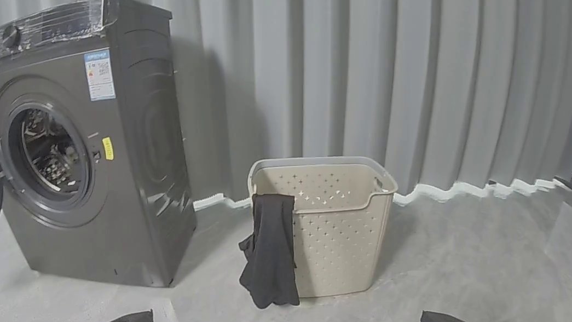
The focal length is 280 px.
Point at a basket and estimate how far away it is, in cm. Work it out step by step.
Position in the image: (344, 197)
Endpoints: (321, 157), (325, 296)
Apparent span = √((325 − 321)² + (296 − 157)²) = 139 px
Physical span ≈ 42.1 cm
Depth = focal length × physical span / apparent span = 280 × 42.1 / 139 = 84.8 cm
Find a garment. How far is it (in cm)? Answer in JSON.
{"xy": [267, 276], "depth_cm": 65.5}
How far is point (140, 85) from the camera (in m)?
0.68
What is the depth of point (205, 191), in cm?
130.0
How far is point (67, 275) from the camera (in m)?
0.81
